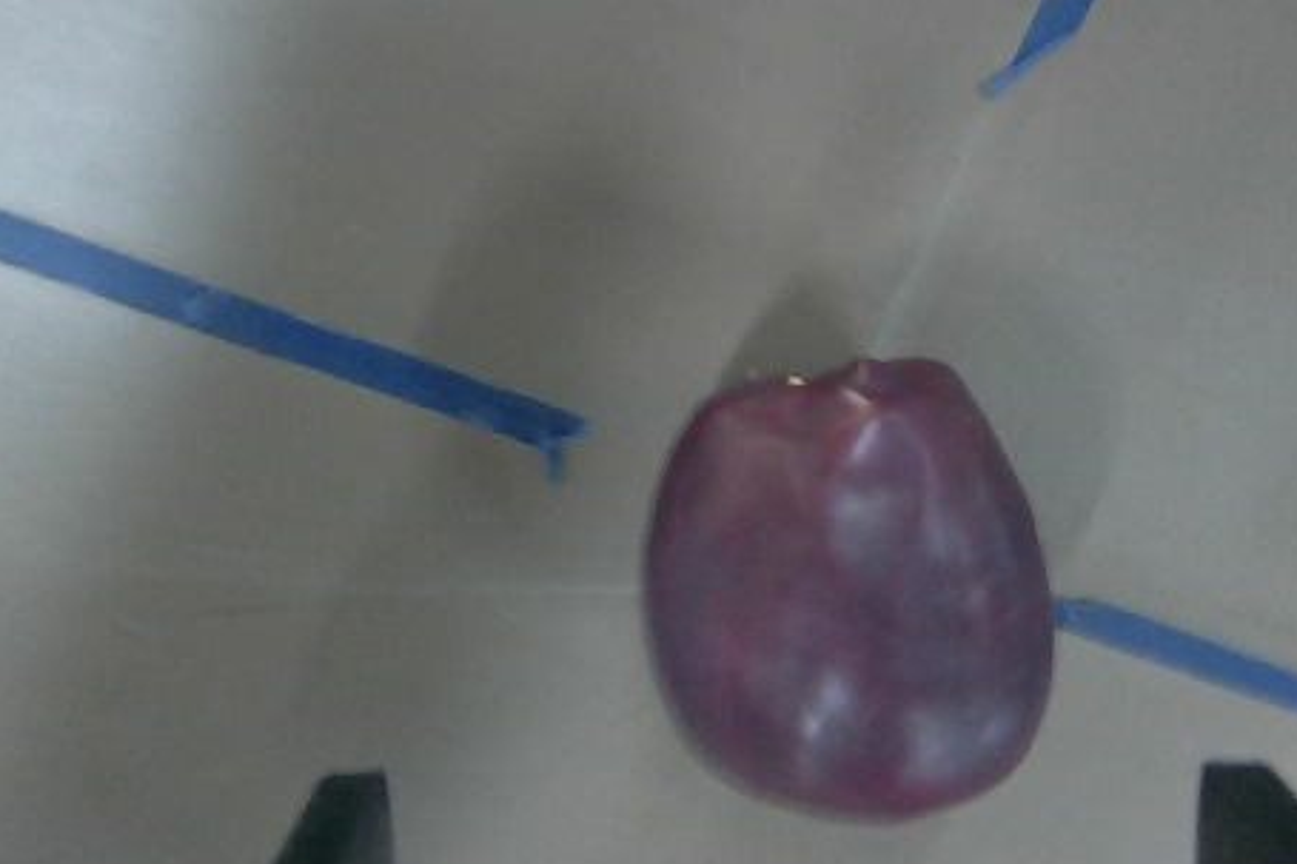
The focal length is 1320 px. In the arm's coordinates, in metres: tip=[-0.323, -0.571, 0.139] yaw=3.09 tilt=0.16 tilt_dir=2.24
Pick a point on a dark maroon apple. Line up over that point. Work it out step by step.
Dark maroon apple: pixel (842, 574)
Where the gripper would land: (686, 471)
Offset right in the image ≈ 0.027 m
Offset up in the image ≈ -0.014 m
Image right, in the arm's axes = (cos(yaw), sin(yaw)) = (cos(3.09), sin(3.09)) = (-0.999, 0.052)
Image up, in the arm's axes = (-sin(yaw), cos(yaw)) = (-0.052, -0.999)
Move = offset right * image right + offset up * image up = 0.027 * (-0.999, 0.052) + (-0.014) * (-0.052, -0.999) = (-0.026, 0.015) m
New position = tip + move = (-0.323, -0.571) + (-0.026, 0.015) = (-0.349, -0.556) m
Length of the move = sqrt((-0.026)^2 + 0.015^2) = 0.030 m
Already lined up (within 0.02 m)? 0.030 >= 0.02, so no
